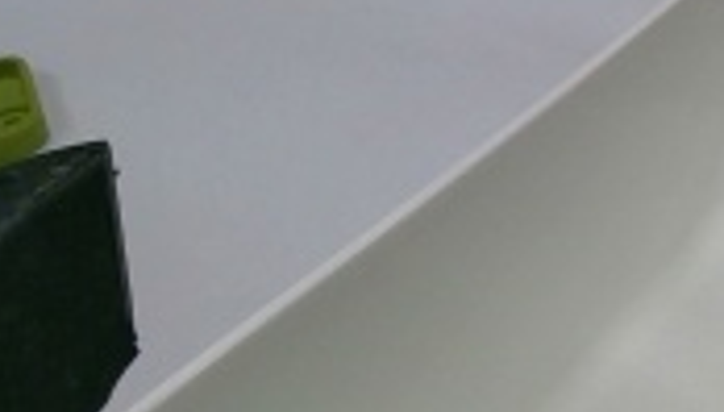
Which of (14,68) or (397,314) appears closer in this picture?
(397,314)

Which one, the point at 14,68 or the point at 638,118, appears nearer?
the point at 638,118

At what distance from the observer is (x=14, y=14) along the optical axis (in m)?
0.505

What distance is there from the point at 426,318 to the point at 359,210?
136 mm

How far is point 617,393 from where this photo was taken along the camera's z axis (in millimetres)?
244

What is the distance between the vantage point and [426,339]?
0.195m

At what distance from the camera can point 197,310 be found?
11.95 inches

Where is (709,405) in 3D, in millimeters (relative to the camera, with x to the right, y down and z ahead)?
(92, 53, 235)

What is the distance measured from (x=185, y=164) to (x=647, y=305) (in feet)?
0.629

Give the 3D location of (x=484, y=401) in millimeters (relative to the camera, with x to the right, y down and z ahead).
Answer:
(30, 47, 223)

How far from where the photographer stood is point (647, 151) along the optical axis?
9.31 inches

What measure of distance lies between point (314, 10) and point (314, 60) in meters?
0.050

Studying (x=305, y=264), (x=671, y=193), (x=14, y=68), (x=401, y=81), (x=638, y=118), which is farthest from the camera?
(x=14, y=68)

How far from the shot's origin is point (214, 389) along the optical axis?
15.7cm

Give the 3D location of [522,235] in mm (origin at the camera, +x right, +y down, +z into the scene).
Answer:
(37, 7, 206)

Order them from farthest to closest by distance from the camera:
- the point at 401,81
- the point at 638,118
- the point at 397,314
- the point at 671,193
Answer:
1. the point at 401,81
2. the point at 671,193
3. the point at 638,118
4. the point at 397,314

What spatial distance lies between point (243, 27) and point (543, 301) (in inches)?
10.70

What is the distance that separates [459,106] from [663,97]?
139 millimetres

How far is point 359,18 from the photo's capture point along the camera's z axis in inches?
17.26

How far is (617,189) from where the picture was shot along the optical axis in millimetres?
233

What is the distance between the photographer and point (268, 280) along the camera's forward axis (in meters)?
0.307

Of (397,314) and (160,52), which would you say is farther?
(160,52)

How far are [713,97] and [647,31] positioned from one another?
56 millimetres
